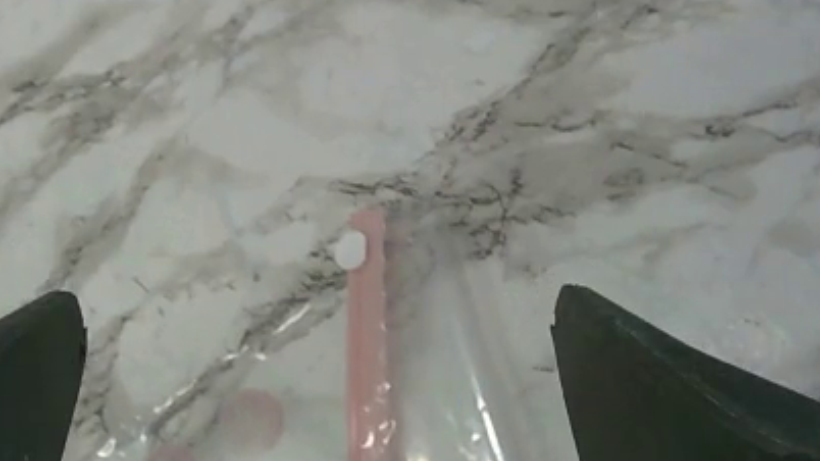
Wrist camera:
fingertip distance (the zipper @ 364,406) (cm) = 16.2
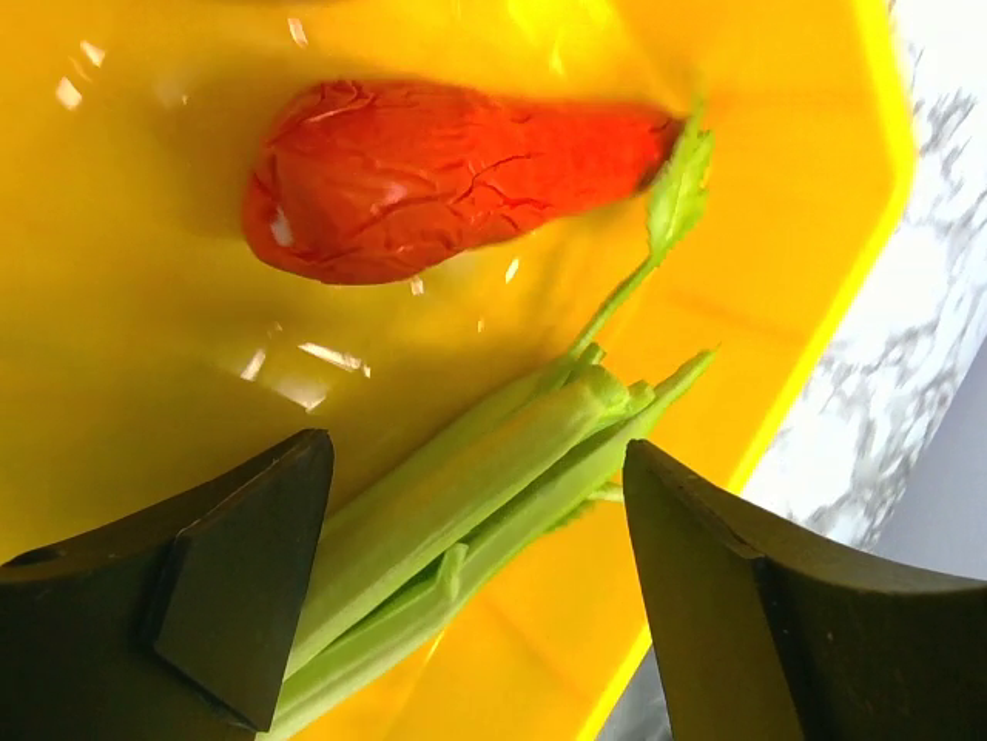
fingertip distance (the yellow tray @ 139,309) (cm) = 7.8
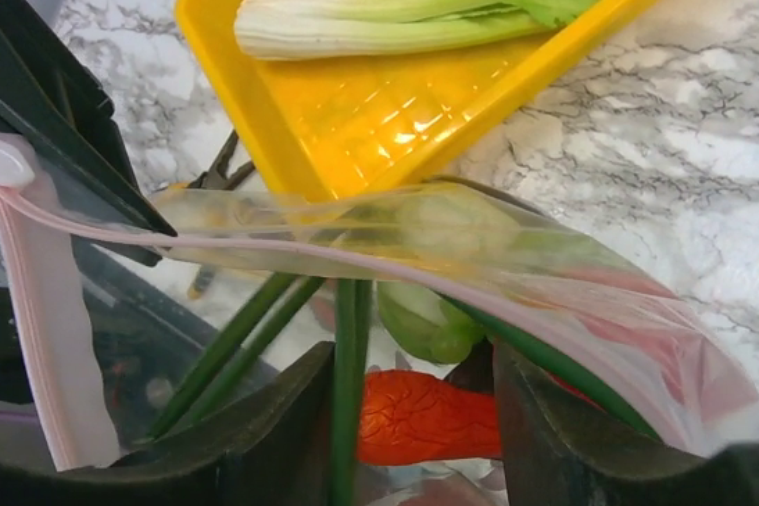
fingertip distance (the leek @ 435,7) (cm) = 31.9
